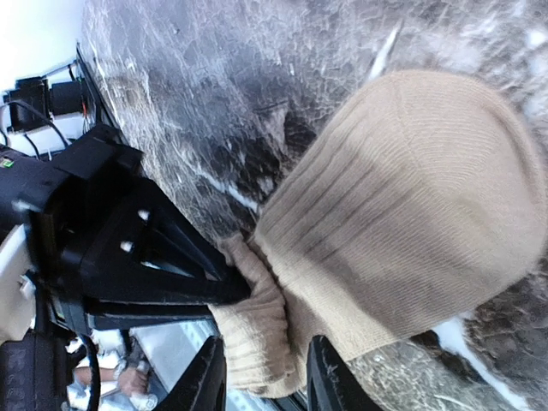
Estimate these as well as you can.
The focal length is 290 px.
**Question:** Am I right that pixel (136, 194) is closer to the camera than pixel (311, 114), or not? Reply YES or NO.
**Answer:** NO

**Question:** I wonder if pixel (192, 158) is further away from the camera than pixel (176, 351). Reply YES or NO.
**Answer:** NO

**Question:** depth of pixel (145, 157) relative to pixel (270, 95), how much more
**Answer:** 12.8 cm

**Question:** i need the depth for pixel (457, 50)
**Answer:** 6.1 cm

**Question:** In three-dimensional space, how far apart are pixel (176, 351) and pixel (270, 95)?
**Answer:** 35.1 cm

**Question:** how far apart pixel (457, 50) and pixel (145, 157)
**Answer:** 24.6 cm

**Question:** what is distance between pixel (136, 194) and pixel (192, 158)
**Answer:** 5.7 cm

